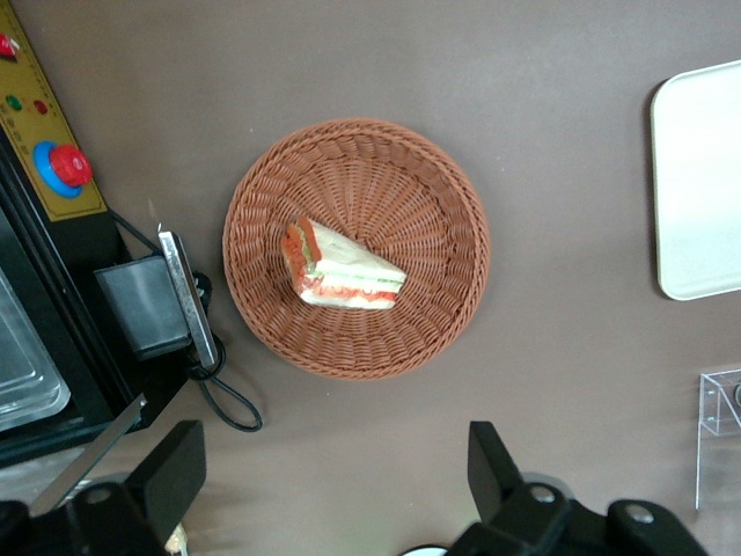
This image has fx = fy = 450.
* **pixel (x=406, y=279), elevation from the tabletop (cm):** 1.5
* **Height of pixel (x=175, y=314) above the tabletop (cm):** 5.7
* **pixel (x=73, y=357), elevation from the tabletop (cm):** 14.1
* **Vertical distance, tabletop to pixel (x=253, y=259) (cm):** 2.7
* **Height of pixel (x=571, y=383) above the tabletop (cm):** 0.0
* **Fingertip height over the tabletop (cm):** 39.7
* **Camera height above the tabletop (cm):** 54.1
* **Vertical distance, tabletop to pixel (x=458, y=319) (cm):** 5.5
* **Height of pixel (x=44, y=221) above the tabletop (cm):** 12.8
